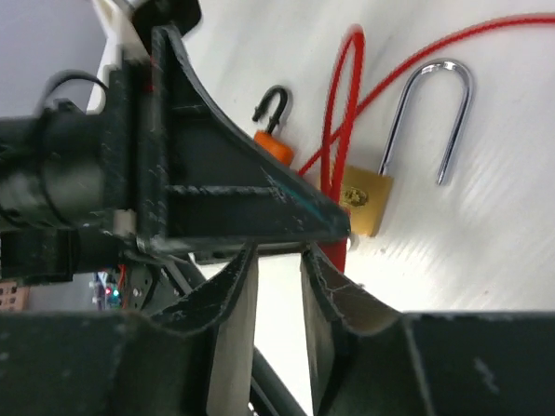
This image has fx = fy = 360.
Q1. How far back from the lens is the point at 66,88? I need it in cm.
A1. approximately 63.9 cm

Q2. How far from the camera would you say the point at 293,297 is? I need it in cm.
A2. approximately 31.1 cm

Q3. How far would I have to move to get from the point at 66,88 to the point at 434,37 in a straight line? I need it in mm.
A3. approximately 629 mm

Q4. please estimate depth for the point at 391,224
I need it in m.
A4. approximately 0.255 m

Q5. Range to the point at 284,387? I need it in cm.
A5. approximately 31.9 cm

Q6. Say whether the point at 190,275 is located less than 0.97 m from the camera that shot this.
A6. yes

